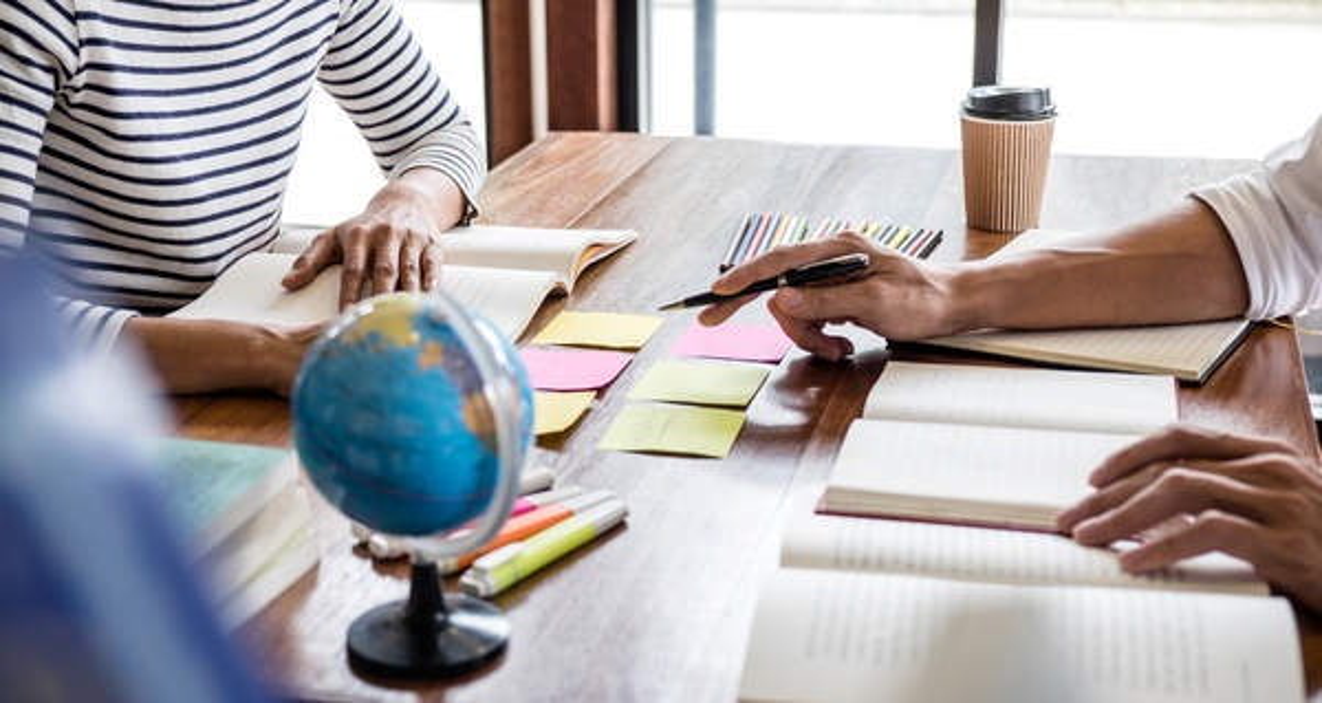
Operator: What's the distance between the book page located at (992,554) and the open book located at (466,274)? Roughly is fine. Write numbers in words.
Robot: fifty-three centimetres
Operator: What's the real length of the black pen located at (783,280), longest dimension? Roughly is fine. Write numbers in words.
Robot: thirteen centimetres
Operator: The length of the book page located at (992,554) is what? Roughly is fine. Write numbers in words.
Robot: twenty-three centimetres
